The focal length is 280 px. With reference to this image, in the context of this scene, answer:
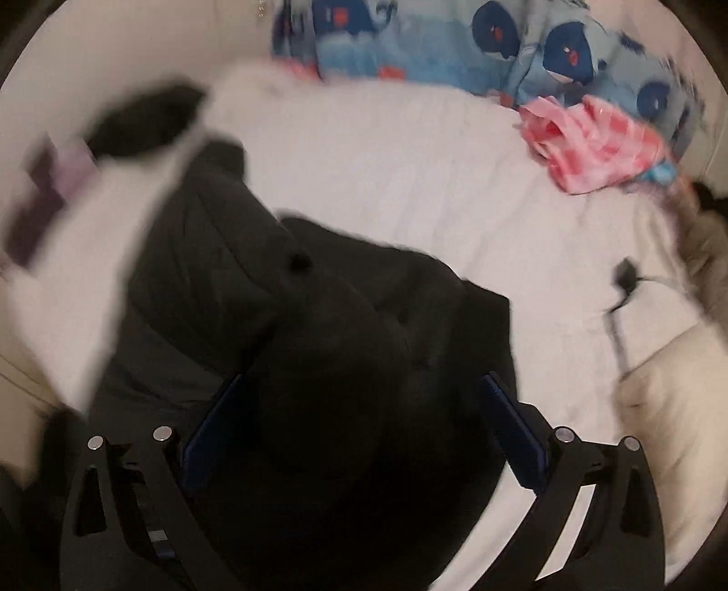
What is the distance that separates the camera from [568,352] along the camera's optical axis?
32.1cm

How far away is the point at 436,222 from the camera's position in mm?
440

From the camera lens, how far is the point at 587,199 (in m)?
0.457

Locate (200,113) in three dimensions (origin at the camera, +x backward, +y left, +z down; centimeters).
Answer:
(-67.0, 53.2, -60.9)

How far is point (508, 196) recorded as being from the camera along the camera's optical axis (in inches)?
18.45

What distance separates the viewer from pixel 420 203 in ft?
1.547

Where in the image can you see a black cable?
[624, 282]

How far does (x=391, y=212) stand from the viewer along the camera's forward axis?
46.4 centimetres

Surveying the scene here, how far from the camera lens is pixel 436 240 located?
41.8 cm

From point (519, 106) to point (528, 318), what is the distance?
28.24 inches

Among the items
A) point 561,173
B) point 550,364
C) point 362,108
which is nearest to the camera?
point 550,364

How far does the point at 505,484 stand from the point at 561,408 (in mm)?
125

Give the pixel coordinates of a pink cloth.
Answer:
(591, 145)

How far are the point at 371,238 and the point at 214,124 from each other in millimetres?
715

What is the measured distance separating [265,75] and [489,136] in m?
0.806

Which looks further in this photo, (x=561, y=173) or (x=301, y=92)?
(x=301, y=92)

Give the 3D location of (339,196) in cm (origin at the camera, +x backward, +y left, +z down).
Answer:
(-50.6, 4.2, -19.1)

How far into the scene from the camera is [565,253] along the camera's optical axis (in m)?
0.409

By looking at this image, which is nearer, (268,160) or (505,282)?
(505,282)

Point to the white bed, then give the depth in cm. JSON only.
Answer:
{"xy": [409, 172], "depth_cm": 52.6}
